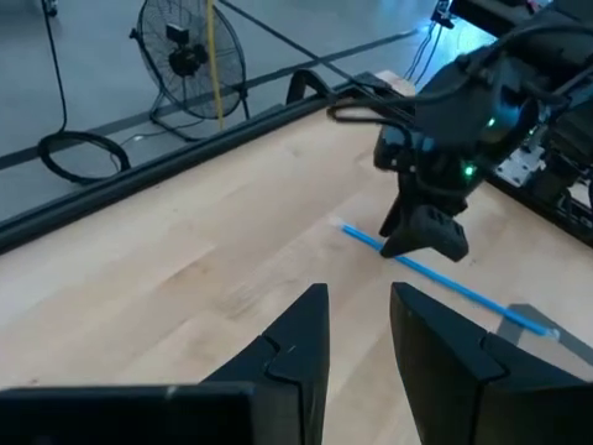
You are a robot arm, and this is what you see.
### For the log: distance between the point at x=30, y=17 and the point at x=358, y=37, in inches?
roughly 92.3 in

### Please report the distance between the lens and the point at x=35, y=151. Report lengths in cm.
Estimated at 167.9 cm.

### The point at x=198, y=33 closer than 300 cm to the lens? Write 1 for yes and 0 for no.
1

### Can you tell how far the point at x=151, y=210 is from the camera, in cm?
Roughly 44.4 cm.

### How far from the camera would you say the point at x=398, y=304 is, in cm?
9.5 cm from the camera.

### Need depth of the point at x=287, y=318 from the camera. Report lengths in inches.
Approximately 3.3 in.

